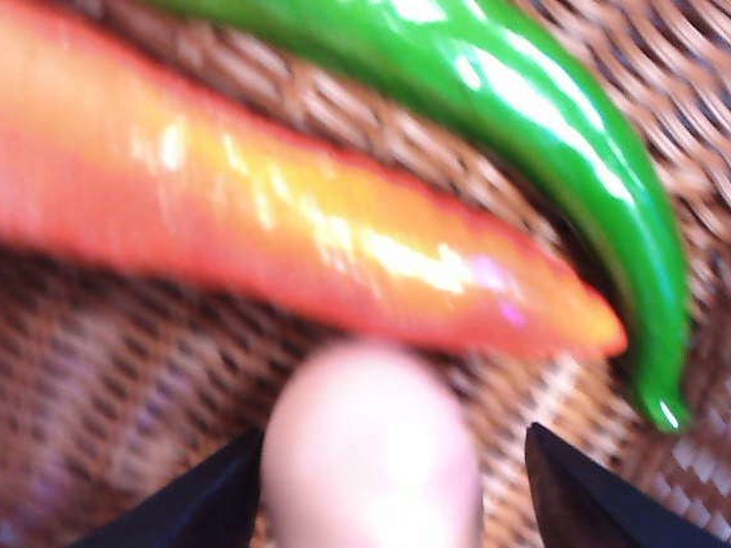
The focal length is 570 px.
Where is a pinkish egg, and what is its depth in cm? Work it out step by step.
Position in the image: (369, 474)
Endpoints: (261, 473), (479, 473)
Size in pixels = 479 - 261 = 218 px
Physical size: about 4.0 cm
Distance = focal length * physical size / size in pixels = 570 * 4.0 / 218 = 10.5 cm
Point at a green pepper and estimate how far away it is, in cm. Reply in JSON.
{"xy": [552, 140], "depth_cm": 10.7}
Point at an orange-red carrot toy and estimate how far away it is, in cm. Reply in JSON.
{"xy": [275, 227], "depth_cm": 9.9}
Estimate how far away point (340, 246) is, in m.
0.10
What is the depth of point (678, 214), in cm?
14.1
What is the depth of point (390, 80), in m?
0.10
